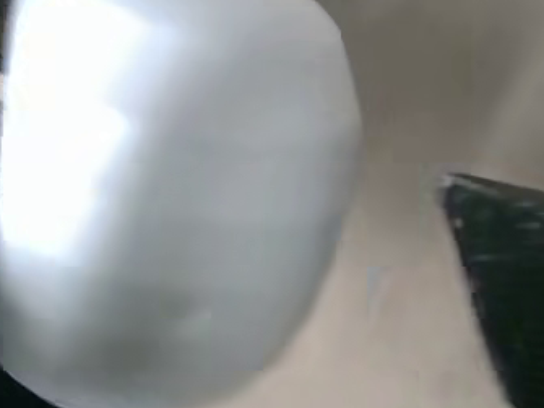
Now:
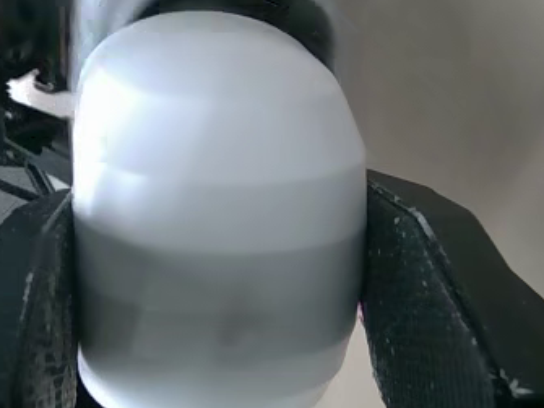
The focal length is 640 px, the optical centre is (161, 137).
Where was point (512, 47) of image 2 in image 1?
[508, 72]
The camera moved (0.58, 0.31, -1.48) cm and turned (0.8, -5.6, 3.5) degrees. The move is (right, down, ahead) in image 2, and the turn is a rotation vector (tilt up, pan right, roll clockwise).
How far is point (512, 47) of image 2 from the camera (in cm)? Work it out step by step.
Match in image 1: (508, 72)
Lens distortion: small
Corrected for the turn = (508, 72) rotated by (-0.8, 5.6, -3.5) degrees = (588, 53)
Disparity in x = 588 - 512 = 76 px
Pixels from centre = 588 - 161 = 427 px
Depth = (focal length * move right - pixels from centre * move ahead) / disparity = (640 * 0.58 - 427 * (-1.48)) / 76 = (371.2 - (-631.96)) / 76 = 1003.16 / 76 = 13.2 cm
